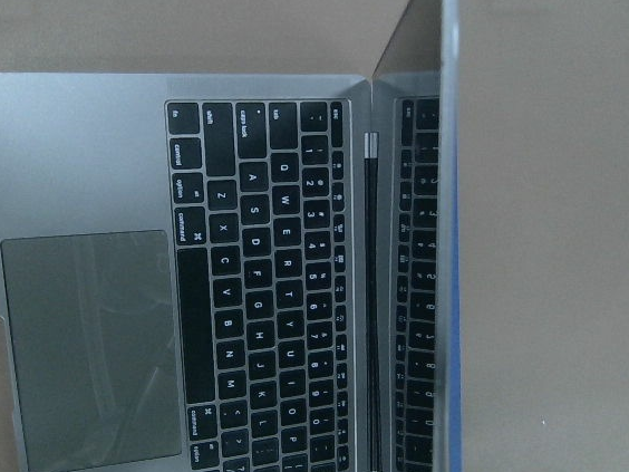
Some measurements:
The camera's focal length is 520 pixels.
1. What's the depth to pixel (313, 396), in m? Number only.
0.340
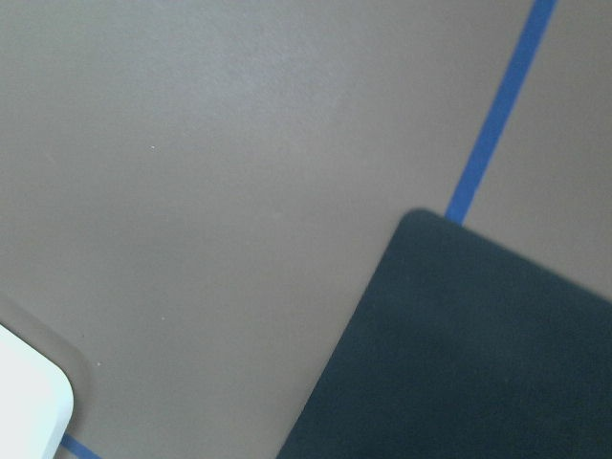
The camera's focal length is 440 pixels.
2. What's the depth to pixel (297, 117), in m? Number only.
0.247
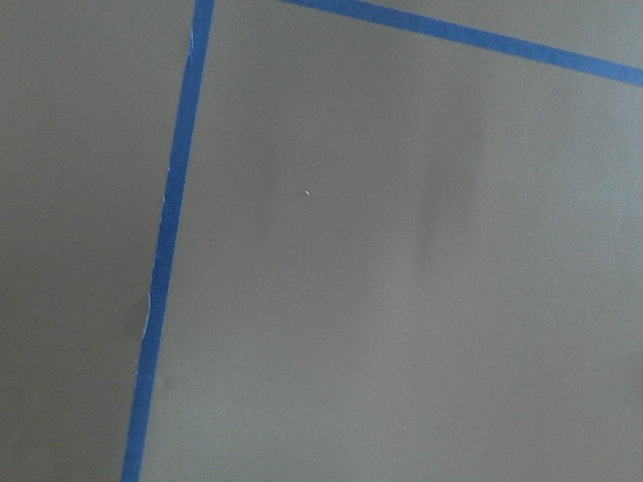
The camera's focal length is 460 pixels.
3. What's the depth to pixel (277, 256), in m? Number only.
0.274
